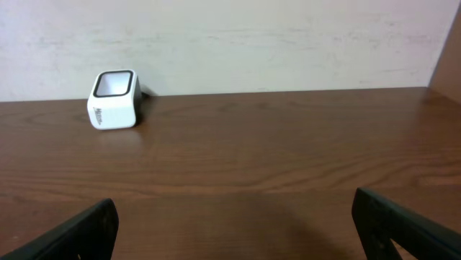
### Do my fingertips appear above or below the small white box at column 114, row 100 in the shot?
below

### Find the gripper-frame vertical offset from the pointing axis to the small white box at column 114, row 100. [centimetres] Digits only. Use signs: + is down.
6.4

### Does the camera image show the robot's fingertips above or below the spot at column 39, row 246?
above

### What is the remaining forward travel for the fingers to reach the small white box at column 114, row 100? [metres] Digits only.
0.358

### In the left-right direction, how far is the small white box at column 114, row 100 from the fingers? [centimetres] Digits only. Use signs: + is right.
-22.3

